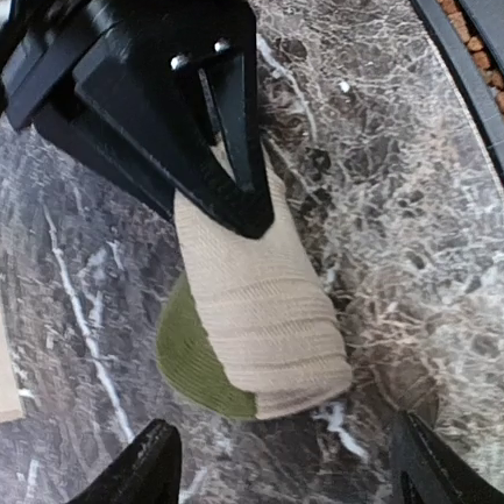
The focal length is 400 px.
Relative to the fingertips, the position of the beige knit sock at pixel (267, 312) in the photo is higher.
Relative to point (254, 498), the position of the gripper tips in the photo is higher.
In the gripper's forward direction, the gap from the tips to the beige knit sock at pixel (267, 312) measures 0.033 meters.
